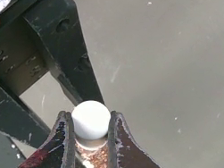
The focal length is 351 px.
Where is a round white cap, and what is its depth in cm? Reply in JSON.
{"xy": [92, 121], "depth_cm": 13.2}
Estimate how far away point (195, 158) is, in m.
0.445
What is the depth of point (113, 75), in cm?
49.8
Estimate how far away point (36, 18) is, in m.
0.155
